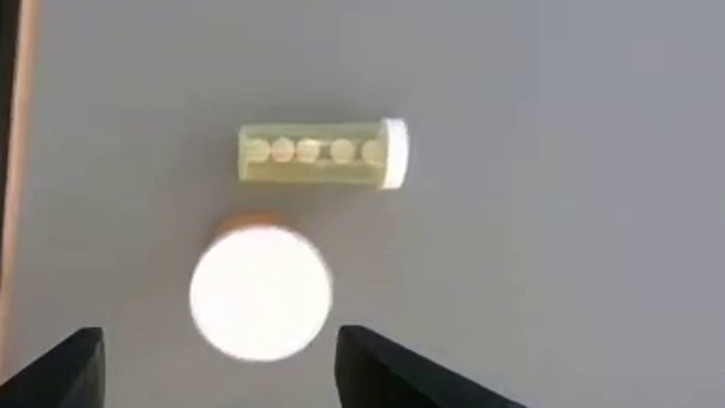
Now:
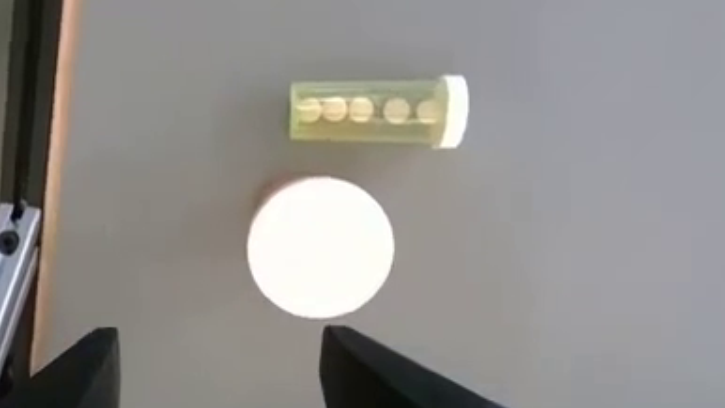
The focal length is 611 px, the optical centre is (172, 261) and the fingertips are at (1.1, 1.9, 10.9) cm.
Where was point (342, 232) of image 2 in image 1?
[280, 280]
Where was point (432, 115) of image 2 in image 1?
[375, 157]
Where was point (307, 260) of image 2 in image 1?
[248, 306]
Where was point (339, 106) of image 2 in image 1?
[286, 147]
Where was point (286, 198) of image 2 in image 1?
[228, 246]
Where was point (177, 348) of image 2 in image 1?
[132, 383]
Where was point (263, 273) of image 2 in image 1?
[206, 319]
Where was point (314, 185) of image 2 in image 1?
[255, 235]
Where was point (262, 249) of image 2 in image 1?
[204, 294]
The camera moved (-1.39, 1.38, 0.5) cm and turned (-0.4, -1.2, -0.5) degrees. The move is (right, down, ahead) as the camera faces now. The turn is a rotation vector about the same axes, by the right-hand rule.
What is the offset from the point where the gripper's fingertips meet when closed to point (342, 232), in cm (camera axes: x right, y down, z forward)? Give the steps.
Match in image 1: (280, 280)
Lens distortion: small
Corrected for the turn = (280, 280) rotated by (0.4, 1.2, 0.5) degrees = (293, 277)
Shift in x = 293 - 342 = -49 px
Pixels from centre = 293 - 172 = 121 px
Depth = (focal length · move right - pixels from centre · move ahead) / shift = (611 · (-1.39) - 121 · 0.5) / (-49) = (-849.29 - 60.5) / (-49) = -909.79 / (-49) = 18.6 cm
Right of the camera = (x - centre x) · depth / focal length = (342 - 172) · 18.6 / 611 = 5.2 cm
Down from the camera = (y - centre y) · depth / focal length = (232 - 261) · 18.6 / 611 = -0.9 cm
Offset = (right, down, depth) - fingertips = (5.2, -0.9, 18.6) - (1.1, 1.9, 10.9) = (4.1, -2.8, 7.7) cm
Between the fingers? no
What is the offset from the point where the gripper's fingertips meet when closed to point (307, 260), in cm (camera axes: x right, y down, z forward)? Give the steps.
Match in image 1: (248, 306)
Lens distortion: small
Corrected for the turn = (248, 306) rotated by (0.4, 1.2, 0.5) degrees = (261, 303)
Shift in x = 261 - 307 = -46 px
Pixels from centre = 261 - 172 = 89 px
Depth = (focal length · move right - pixels from centre · move ahead) / shift = (611 · (-1.39) - 89 · 0.5) / (-46) = (-849.29 - 44.5) / (-46) = -893.79 / (-46) = 19.4 cm
Right of the camera = (x - centre x) · depth / focal length = (307 - 172) · 19.4 / 611 = 4.3 cm
Down from the camera = (y - centre y) · depth / focal length = (260 - 261) · 19.4 / 611 = 0.0 cm
Offset = (right, down, depth) - fingertips = (4.3, 0.0, 19.4) - (1.1, 1.9, 10.9) = (3.2, -1.9, 8.5) cm
Between the fingers? no
